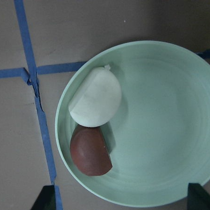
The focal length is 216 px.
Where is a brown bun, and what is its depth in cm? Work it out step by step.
Pixel: (90, 151)
Opposite edges: (70, 156), (105, 145)
Span in the image = √((105 - 70)² + (156 - 145)²) = 37 px
True span ≈ 4.0 cm
Distance from the camera = focal length · true span / span in the image = 216 · 4.0 / 37 = 23.4 cm
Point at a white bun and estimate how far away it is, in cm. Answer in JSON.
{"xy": [95, 100], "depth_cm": 22.0}
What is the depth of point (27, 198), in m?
0.314
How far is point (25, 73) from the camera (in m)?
0.258
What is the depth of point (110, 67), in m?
0.234
